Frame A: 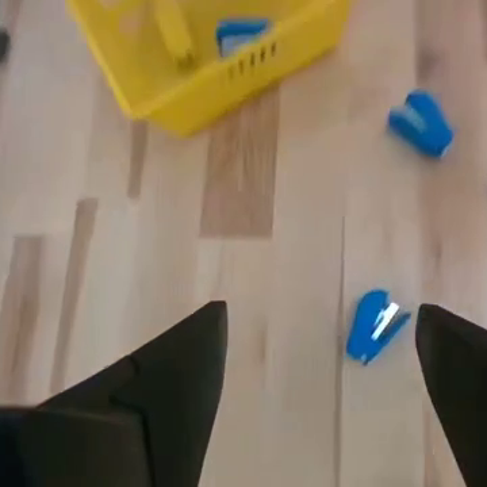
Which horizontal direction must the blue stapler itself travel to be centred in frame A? left
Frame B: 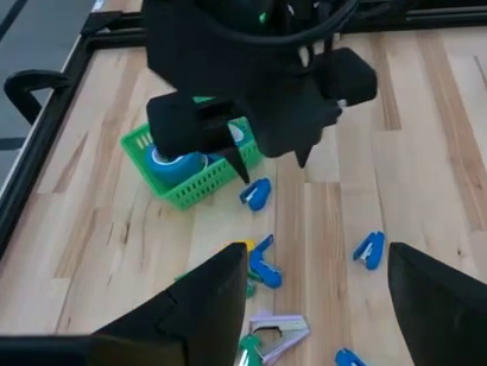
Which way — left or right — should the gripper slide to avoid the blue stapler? left
